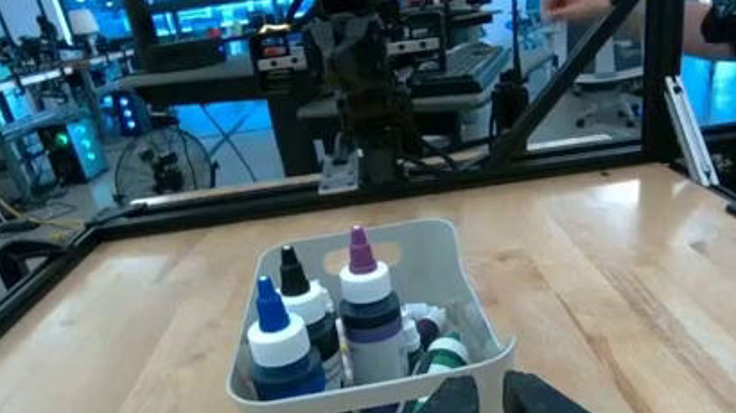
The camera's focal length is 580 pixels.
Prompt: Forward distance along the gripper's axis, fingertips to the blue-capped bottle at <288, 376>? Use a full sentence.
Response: For the fingertips to be even with the blue-capped bottle at <288, 376>, the arm must advance 14.2 centimetres.

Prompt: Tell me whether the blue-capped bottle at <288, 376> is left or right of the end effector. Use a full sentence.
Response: In this image, the blue-capped bottle at <288, 376> sits on the gripper's left.

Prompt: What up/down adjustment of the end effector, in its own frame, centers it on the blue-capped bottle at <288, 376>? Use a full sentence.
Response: The gripper's vertical error to the blue-capped bottle at <288, 376>, expressed in its own frame, is 7.5 centimetres down.

